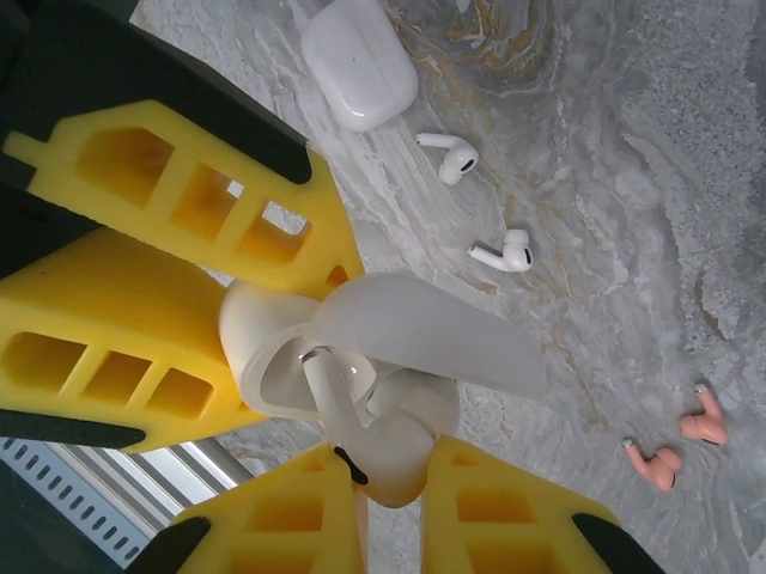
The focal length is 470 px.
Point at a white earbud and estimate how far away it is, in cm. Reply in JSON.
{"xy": [517, 254], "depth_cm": 23.6}
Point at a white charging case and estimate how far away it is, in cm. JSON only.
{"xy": [360, 65], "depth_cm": 22.0}
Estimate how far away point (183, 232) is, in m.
0.073
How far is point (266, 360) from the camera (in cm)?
7.9
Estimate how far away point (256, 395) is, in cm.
8.2
